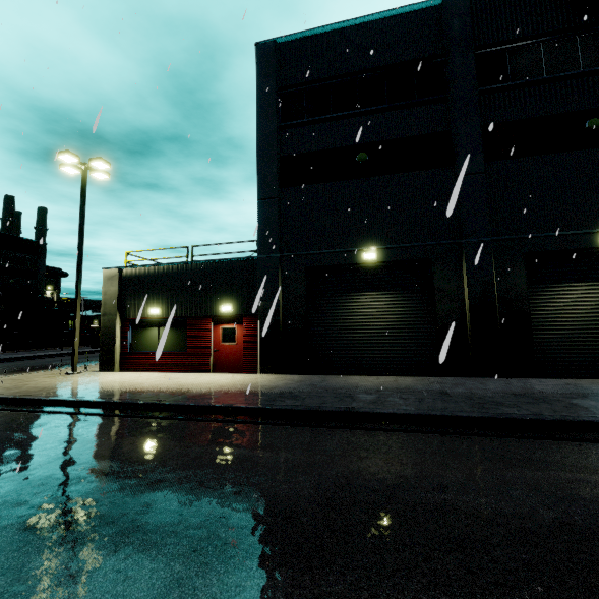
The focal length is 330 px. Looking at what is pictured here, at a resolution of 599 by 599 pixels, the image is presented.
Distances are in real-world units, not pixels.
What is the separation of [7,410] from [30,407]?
1.81 ft

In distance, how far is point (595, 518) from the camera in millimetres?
3728

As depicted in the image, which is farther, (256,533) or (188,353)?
(188,353)

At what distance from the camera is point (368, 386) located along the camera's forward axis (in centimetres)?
1023

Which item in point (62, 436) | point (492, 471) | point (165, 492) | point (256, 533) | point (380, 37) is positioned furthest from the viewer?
point (380, 37)

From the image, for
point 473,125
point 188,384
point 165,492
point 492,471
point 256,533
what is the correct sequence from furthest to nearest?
point 473,125 → point 188,384 → point 492,471 → point 165,492 → point 256,533

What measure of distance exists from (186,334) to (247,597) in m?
12.9

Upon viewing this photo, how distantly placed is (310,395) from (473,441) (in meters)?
4.22

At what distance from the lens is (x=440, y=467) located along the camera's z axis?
5072mm

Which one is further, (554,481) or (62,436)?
(62,436)

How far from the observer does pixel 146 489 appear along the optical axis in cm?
451

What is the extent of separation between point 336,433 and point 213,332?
904cm

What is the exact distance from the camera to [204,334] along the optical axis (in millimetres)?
14353

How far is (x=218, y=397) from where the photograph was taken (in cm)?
915

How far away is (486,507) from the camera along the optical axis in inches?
156

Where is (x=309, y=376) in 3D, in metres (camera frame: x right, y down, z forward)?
(0.36, 2.94, 12.51)

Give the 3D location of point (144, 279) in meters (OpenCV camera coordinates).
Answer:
(-7.36, -0.97, 15.28)

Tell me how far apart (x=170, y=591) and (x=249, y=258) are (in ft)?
39.5

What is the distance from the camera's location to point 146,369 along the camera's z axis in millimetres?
14882

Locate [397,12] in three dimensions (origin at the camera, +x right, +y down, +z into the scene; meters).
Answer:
(4.06, -12.02, 13.34)

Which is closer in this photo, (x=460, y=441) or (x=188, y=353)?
(x=460, y=441)

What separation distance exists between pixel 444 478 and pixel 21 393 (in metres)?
12.3

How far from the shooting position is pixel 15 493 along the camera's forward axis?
4449 mm
